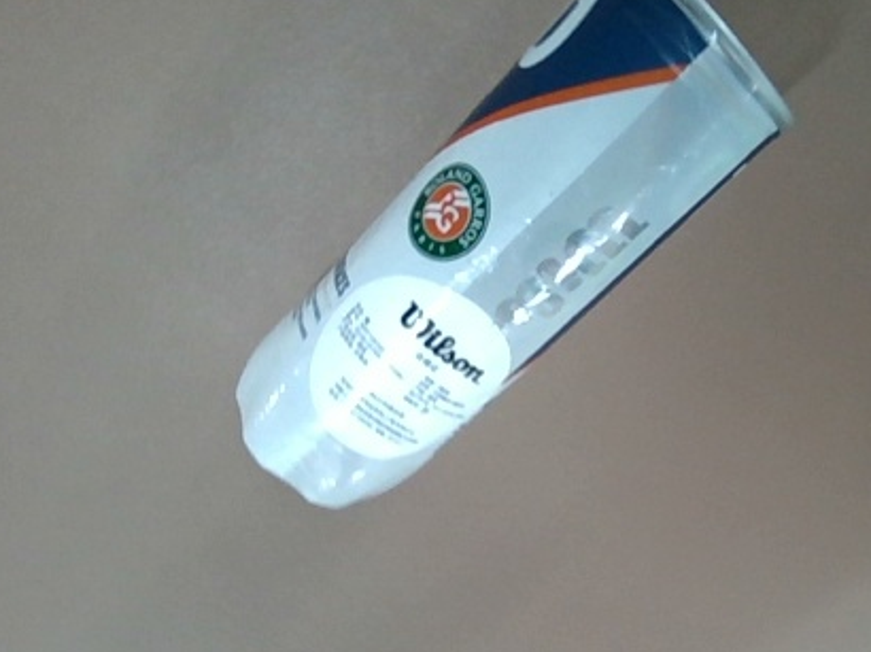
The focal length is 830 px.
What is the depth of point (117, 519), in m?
0.387
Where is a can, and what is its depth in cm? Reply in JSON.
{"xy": [640, 103], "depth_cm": 22.7}
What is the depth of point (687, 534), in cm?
39.3
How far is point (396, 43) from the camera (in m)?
0.287
